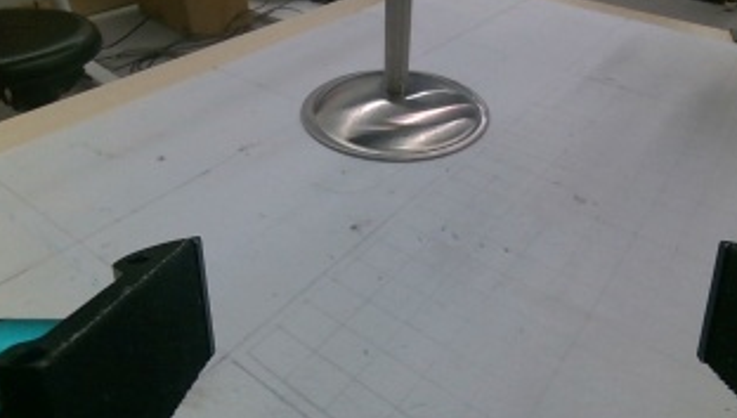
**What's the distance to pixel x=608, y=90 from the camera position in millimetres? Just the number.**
447

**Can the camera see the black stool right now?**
Yes.

